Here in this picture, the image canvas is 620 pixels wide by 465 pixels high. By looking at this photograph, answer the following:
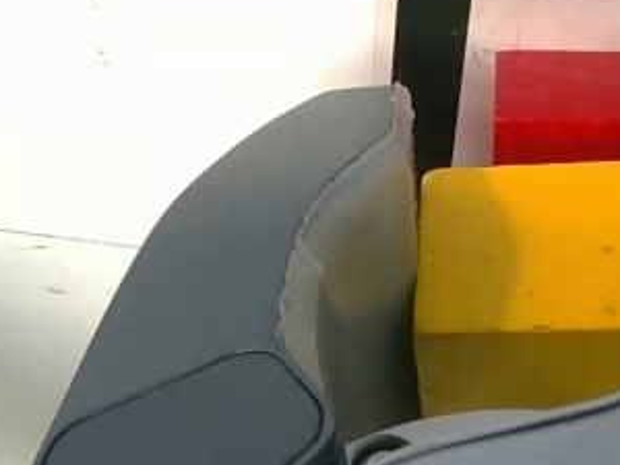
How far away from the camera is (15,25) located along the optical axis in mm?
219

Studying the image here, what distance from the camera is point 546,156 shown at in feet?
0.548

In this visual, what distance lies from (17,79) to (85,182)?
0.034 metres

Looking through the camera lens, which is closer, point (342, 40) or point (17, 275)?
point (342, 40)

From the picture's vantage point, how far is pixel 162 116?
0.225 metres

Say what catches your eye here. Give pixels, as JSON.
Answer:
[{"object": "yellow cube", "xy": [552, 275]}]

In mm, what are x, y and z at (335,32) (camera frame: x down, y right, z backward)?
(-51, 7, -202)

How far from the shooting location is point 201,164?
9.13 inches

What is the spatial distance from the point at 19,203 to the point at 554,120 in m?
0.163

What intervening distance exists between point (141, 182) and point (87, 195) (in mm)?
18

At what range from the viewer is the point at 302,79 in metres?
0.211

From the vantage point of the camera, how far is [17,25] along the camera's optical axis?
0.718ft

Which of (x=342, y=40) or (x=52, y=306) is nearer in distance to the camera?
(x=342, y=40)

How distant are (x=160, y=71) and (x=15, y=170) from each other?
5.8cm

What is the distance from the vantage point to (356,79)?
0.683ft

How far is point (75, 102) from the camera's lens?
0.749 ft

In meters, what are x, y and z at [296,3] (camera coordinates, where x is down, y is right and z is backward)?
(-0.057, -0.003, -0.200)
